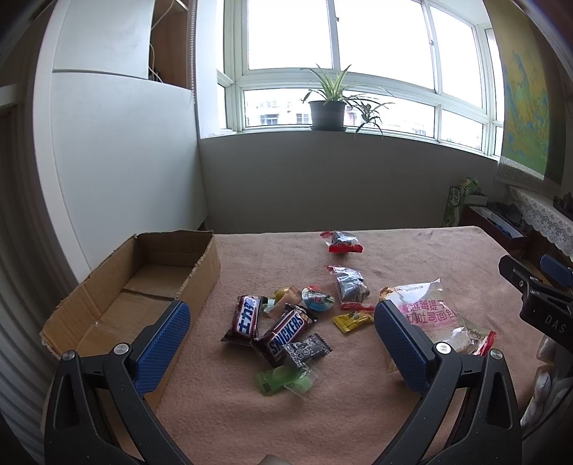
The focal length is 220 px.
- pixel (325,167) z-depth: 31 inches
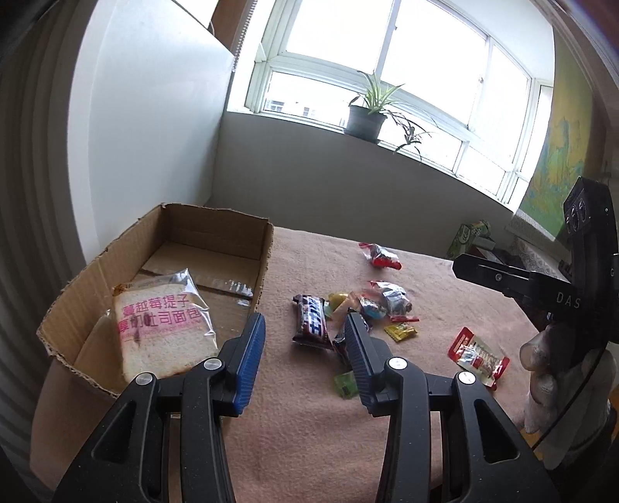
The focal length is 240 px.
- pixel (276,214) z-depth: 34 inches
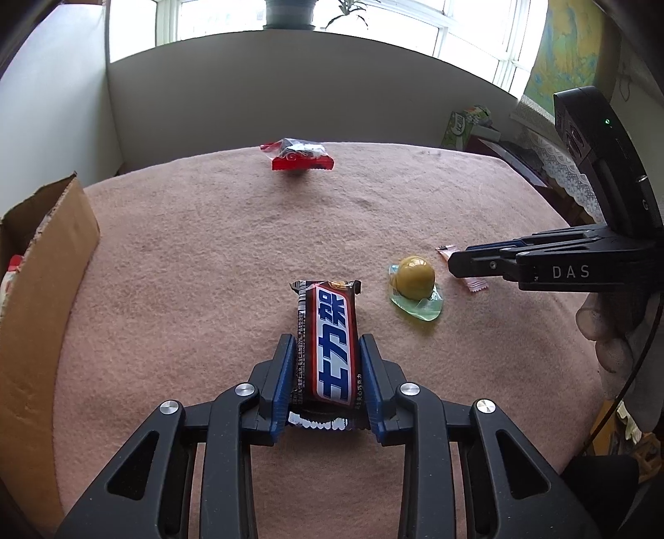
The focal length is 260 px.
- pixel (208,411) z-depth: 3 inches
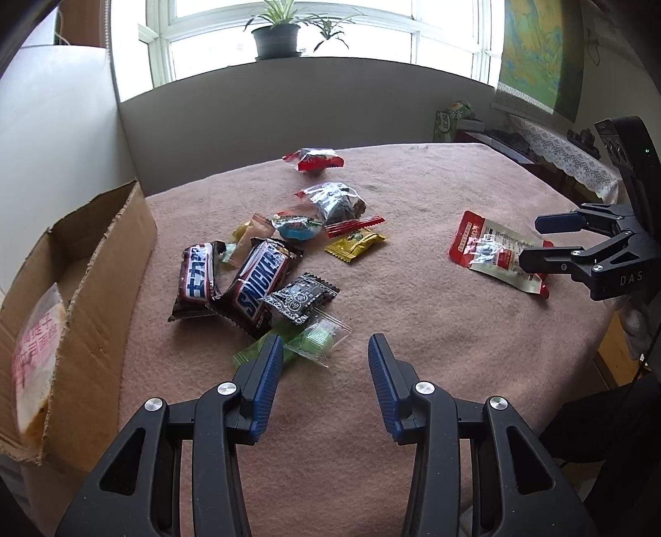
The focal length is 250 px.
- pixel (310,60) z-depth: 22 inches
